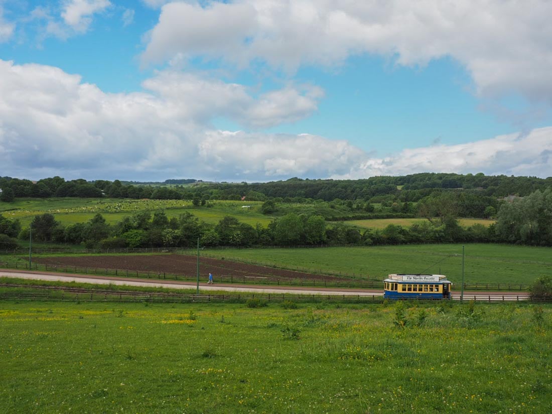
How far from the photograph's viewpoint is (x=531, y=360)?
11.9m

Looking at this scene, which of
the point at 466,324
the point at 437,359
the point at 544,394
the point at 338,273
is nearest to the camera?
the point at 544,394

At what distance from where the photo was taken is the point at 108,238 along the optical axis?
262ft

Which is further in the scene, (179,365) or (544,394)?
(179,365)

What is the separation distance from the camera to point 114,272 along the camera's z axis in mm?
54344

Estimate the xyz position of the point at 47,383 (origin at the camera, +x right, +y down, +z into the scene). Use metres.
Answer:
(-7.14, 5.53, 11.81)

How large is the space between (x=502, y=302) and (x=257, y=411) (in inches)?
1488

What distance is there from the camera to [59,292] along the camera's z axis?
39.3 metres

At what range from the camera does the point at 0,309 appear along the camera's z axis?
1212 inches

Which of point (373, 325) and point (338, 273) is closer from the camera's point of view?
point (373, 325)

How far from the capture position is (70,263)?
2387 inches

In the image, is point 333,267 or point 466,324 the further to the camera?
point 333,267

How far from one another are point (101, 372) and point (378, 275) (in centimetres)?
5009

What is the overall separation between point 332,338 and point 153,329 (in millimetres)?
10175

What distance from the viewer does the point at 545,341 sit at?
1388 centimetres

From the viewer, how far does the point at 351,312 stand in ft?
99.1

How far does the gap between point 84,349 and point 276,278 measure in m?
39.8

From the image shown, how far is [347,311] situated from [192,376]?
793 inches

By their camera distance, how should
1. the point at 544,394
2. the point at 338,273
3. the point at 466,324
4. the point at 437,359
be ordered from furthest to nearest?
the point at 338,273 → the point at 466,324 → the point at 437,359 → the point at 544,394

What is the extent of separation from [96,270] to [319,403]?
53000 millimetres

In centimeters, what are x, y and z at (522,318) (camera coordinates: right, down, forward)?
(1318, 598, 2016)

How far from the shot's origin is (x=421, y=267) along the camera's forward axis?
6544 centimetres

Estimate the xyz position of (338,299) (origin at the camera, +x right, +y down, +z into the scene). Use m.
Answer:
(6.43, 9.48, 38.53)
